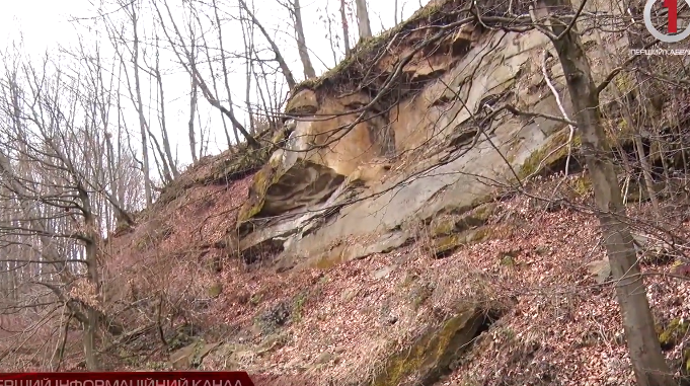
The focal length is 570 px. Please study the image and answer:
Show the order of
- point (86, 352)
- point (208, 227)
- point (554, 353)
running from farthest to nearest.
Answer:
point (208, 227)
point (86, 352)
point (554, 353)

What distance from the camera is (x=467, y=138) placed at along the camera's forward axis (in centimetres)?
1015

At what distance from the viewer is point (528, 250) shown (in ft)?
27.3

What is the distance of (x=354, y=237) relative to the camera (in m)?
12.2

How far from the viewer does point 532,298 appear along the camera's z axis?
7033 millimetres

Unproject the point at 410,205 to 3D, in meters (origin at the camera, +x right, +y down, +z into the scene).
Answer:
(1.30, 0.24, 11.21)

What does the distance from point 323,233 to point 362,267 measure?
1947 millimetres

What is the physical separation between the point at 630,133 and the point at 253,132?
14.3 metres

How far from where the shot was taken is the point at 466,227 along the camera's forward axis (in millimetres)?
9701

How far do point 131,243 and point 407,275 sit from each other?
26.4 ft

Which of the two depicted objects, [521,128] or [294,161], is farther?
[294,161]

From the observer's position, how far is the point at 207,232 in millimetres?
16052

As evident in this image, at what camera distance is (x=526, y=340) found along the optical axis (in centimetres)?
657

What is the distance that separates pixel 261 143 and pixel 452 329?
11040 mm

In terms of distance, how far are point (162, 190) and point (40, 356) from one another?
1223cm

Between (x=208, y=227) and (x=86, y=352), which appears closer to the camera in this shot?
(x=86, y=352)

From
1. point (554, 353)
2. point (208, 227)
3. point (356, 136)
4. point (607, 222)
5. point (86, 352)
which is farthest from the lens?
point (208, 227)

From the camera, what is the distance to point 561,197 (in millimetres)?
4717

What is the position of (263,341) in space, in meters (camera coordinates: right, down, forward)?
(-1.52, 2.79, 10.73)

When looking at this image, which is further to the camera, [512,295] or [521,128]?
[521,128]

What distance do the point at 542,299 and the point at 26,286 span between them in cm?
812

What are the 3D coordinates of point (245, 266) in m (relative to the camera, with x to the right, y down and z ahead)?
(-2.49, 1.85, 14.34)

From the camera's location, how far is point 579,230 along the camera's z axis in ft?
25.8
